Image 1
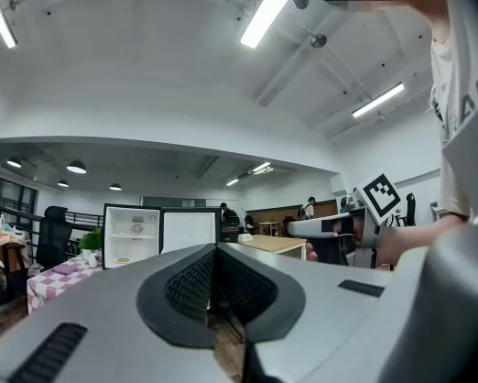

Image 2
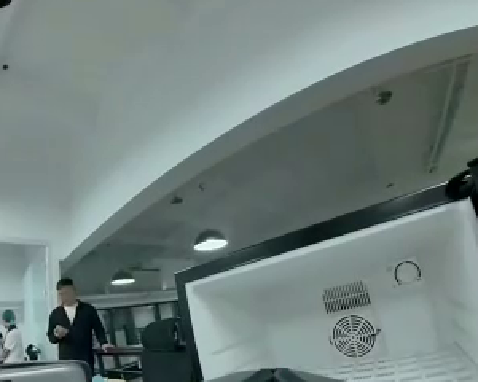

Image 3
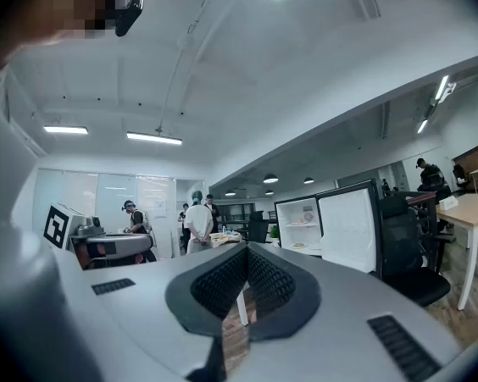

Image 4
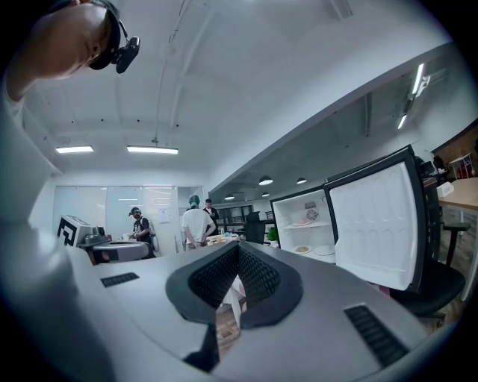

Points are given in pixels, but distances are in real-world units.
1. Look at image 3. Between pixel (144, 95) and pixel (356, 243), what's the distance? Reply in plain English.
Pixel (144, 95) and pixel (356, 243) sit about 3.96 m from each other.
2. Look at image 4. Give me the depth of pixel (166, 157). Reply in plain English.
Pixel (166, 157) sits 3.32 m from the camera.
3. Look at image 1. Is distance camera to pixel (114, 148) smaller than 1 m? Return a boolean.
False
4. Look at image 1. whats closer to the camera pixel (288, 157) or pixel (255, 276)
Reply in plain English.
Between pixel (288, 157) and pixel (255, 276), the lens is nearest to pixel (255, 276).
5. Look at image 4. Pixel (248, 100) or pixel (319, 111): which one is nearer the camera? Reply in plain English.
When pixel (248, 100) and pixel (319, 111) are compared by distance to the camera, the closer is pixel (319, 111).
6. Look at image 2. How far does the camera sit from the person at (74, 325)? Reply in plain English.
The distance from the camera to the person at (74, 325) is 2.07 m.
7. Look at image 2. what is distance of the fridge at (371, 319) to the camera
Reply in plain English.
Measured from the camera, the fridge at (371, 319) is 0.35 m away.
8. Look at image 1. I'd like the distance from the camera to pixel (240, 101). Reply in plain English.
Measured from the camera, pixel (240, 101) is 2.48 m away.
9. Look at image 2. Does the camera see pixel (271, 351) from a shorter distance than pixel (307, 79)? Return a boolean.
True
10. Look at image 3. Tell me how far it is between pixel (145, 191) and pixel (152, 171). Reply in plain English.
Taking depth into account, pixel (145, 191) and pixel (152, 171) are 0.62 m apart.
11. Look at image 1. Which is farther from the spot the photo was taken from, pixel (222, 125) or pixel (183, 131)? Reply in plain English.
In terms of distance to the camera, between pixel (222, 125) and pixel (183, 131) the larger belongs to pixel (222, 125).
